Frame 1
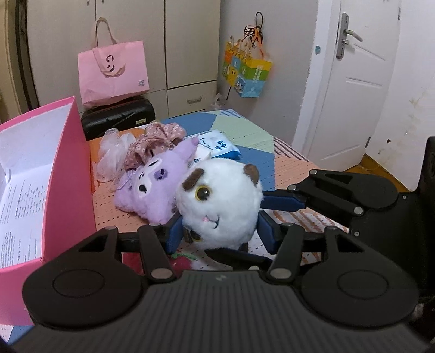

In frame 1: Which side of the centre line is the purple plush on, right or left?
Left.
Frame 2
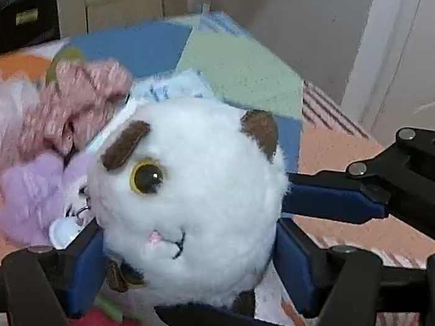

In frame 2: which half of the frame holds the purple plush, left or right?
Left.
